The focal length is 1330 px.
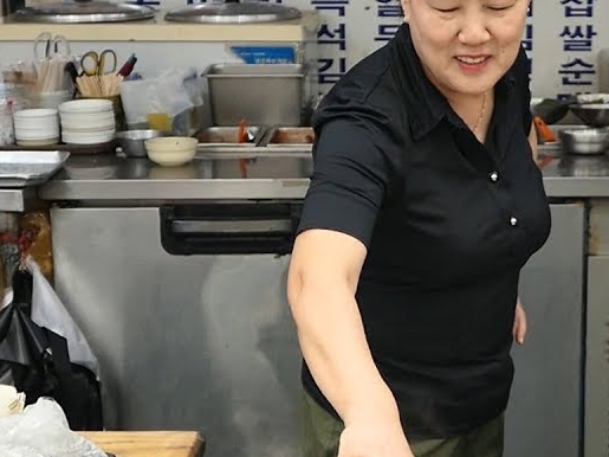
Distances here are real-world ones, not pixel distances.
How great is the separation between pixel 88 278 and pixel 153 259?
19cm

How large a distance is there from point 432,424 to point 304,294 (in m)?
0.83

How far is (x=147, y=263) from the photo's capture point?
378cm

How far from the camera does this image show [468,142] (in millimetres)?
2041

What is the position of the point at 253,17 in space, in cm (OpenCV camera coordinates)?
(-16, -69, 445)

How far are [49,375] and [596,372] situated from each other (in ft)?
4.97

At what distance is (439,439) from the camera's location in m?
2.33

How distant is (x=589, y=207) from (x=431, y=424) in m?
1.54

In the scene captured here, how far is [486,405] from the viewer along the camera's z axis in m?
2.33

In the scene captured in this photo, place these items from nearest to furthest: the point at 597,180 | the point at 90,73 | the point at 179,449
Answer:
the point at 179,449
the point at 597,180
the point at 90,73

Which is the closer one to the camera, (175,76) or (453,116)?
(453,116)

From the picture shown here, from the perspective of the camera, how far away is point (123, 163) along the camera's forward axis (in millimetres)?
3981

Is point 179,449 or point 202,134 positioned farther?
point 202,134

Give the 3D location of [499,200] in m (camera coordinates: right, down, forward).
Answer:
(0.31, -0.04, 2.10)

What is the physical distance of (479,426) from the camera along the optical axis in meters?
2.37

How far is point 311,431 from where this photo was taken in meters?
2.45

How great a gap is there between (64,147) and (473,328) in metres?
2.18

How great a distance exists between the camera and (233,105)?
439 centimetres

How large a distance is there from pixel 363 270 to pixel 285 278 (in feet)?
5.53

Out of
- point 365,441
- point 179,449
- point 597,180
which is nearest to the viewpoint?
point 365,441

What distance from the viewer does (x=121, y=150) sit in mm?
4135

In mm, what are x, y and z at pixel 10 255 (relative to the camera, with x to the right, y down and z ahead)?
(-795, 74, 3715)
